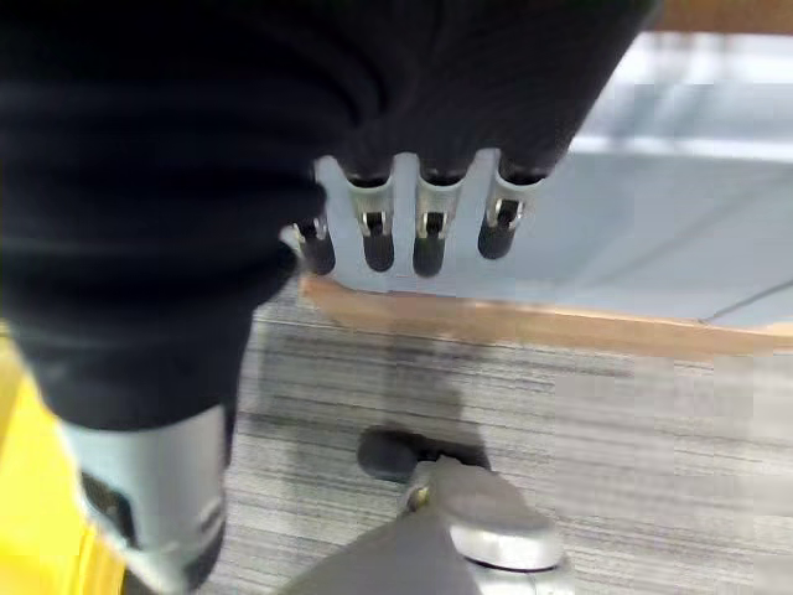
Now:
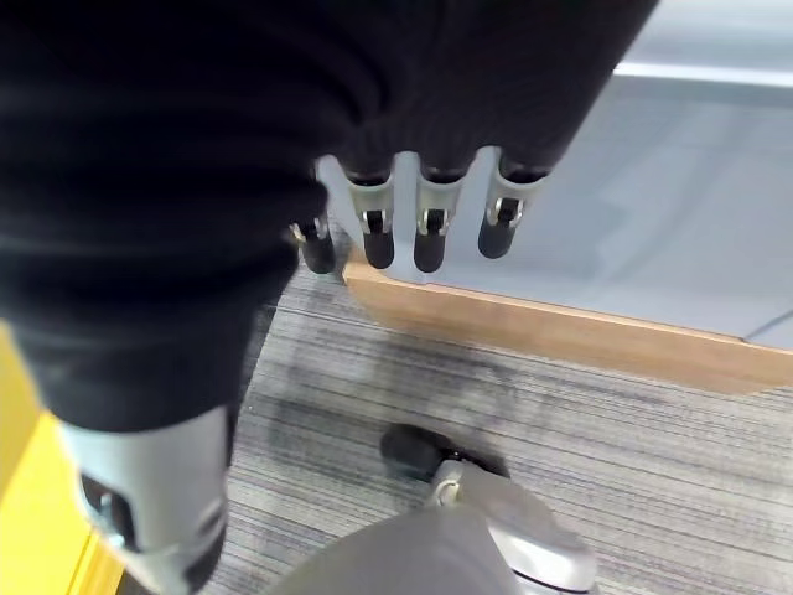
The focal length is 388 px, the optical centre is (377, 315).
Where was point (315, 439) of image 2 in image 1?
[294, 450]
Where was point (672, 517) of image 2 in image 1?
[645, 484]
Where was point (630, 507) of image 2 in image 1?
[606, 479]
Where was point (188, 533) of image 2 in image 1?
on the gripper
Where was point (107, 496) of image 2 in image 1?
on the gripper
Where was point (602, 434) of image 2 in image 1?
[575, 411]
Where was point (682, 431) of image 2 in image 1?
[649, 401]
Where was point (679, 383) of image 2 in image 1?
[644, 354]
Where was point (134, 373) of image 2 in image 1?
on the gripper
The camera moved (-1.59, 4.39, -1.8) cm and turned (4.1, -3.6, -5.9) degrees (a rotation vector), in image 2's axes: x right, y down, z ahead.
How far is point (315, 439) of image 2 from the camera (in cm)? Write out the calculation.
In image 1: (294, 450)
Lens distortion: small
Without the rotation = (294, 450) rotated by (-4.1, 3.6, 5.9) degrees = (302, 472)
Shift in y = 472 − 439 = 33 px
Pixels from centre = 472 − 315 = 157 px
Depth = (focal length × move down − pixels from centre × move ahead) ÷ shift = (388 × 4.39 − 157 × (-1.8)) ÷ 33 = (1703.32 − (-282.6)) ÷ 33 = 1985.92 ÷ 33 = 60.2 cm
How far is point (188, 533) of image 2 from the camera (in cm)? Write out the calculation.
In image 1: it moves with the camera, so can't triangulate
Depth ≈ 6.8 cm
